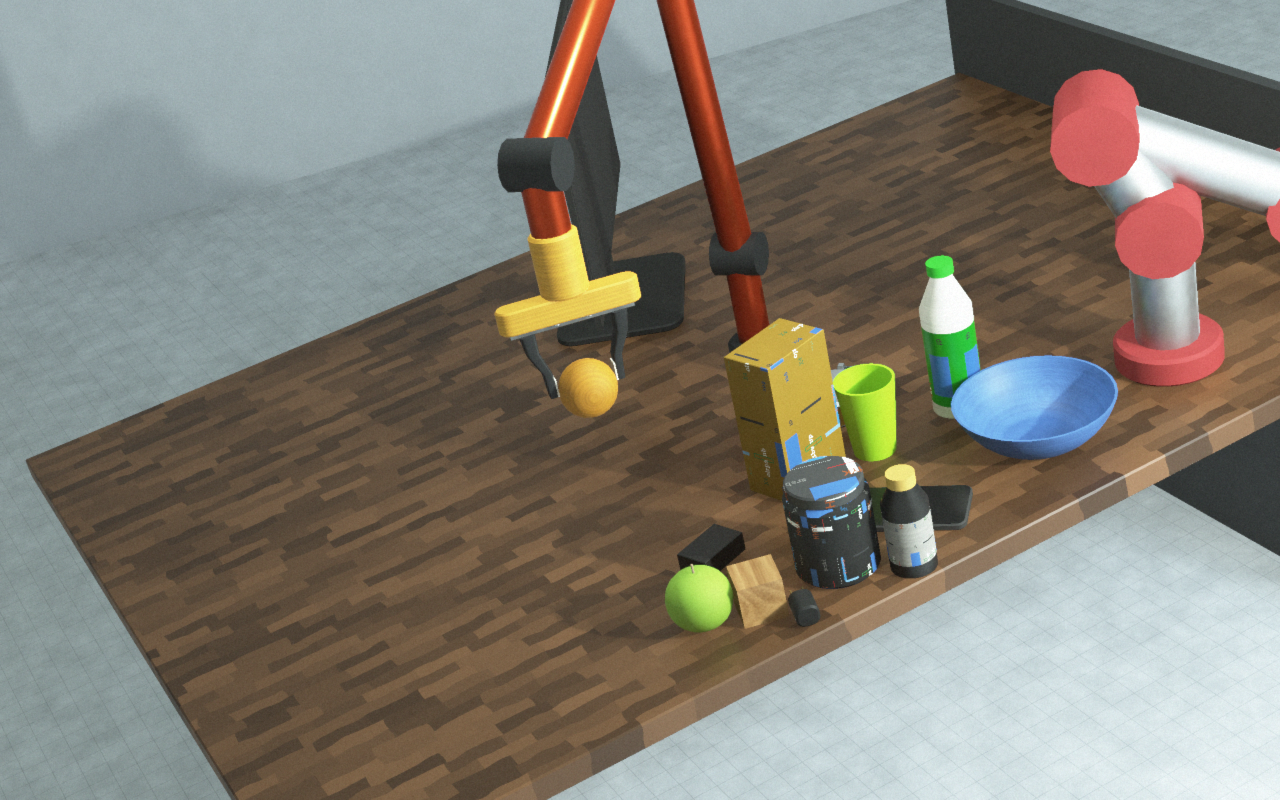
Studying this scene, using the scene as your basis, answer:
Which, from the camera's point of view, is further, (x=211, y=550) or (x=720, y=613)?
(x=211, y=550)

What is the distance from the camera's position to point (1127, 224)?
7.300 feet

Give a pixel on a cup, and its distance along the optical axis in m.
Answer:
(868,409), 2.255 m

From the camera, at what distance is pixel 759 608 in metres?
2.06

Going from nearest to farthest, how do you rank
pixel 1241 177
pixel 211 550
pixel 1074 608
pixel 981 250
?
pixel 1241 177 → pixel 211 550 → pixel 981 250 → pixel 1074 608

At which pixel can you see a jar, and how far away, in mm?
(830, 522), 2054 mm

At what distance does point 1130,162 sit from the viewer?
7.175 feet

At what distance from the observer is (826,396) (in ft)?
7.38

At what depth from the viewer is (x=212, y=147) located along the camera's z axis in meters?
4.98

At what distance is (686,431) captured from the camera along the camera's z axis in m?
2.44

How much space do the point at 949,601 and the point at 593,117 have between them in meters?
0.92

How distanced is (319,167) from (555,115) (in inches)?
125.17

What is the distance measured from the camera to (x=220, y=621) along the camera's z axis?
227.8 cm

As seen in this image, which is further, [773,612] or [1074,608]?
[1074,608]

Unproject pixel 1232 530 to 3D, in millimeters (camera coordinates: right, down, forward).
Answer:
(891, 196, 3068)

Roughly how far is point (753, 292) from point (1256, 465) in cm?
91.8

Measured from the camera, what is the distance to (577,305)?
80.30 inches

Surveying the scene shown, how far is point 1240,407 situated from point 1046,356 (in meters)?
0.22

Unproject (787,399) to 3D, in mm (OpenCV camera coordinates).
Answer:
(159, -1, 2203)
